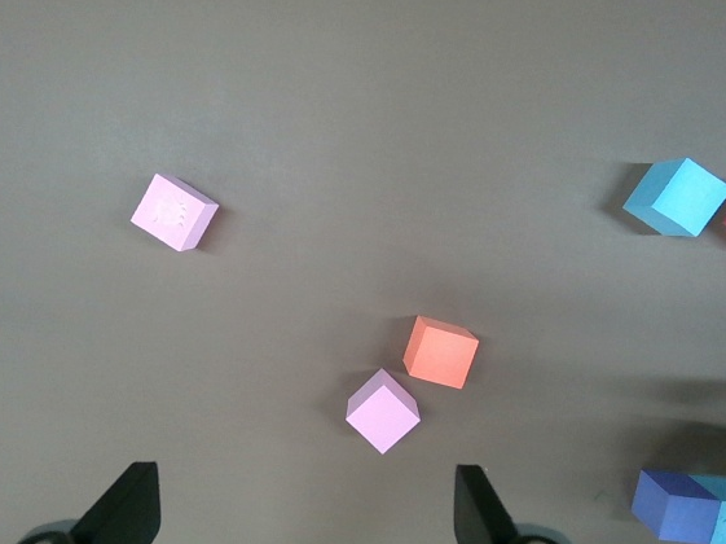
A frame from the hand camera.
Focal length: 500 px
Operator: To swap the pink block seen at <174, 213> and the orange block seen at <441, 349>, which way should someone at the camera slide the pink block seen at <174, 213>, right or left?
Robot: right
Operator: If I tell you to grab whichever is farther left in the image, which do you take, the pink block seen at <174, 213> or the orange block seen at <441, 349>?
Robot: the pink block
